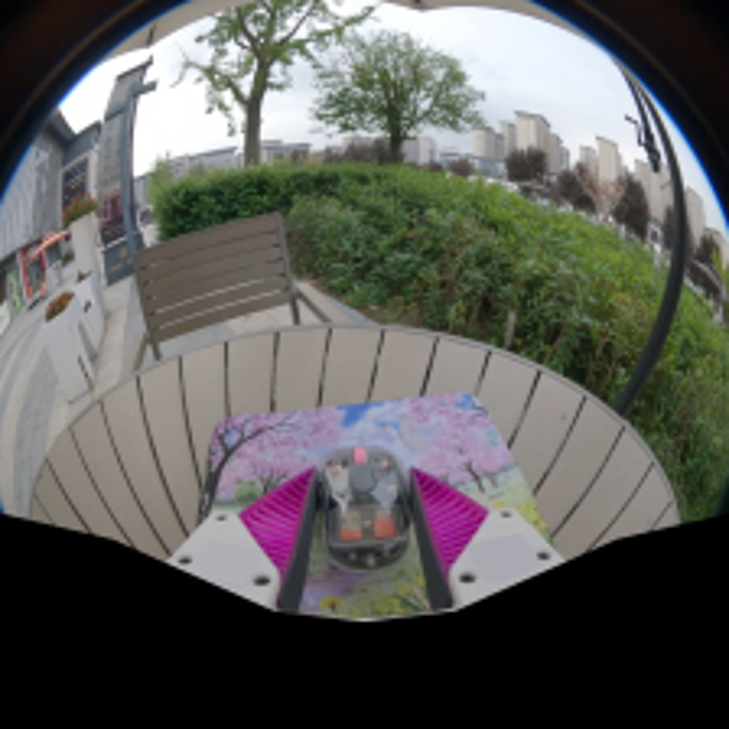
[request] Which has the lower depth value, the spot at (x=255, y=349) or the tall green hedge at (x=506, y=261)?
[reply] The spot at (x=255, y=349) is closer to the camera.
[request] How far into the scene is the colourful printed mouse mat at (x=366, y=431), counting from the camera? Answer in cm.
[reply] Close to 24.5 cm.
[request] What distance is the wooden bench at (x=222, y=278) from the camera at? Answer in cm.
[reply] 73.7 cm.
